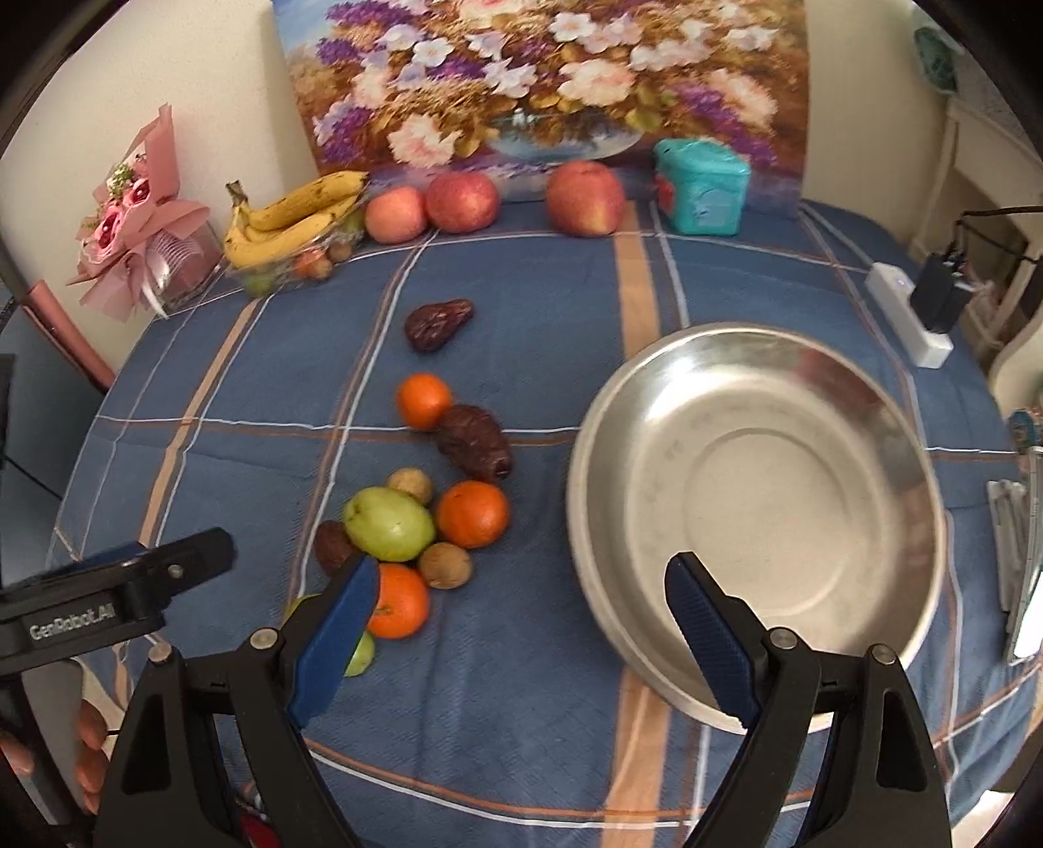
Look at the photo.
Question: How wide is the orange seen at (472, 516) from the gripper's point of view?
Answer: about 3.5 centimeters

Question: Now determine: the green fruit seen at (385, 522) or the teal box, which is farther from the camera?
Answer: the teal box

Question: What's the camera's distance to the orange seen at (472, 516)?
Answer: about 19.4 centimeters

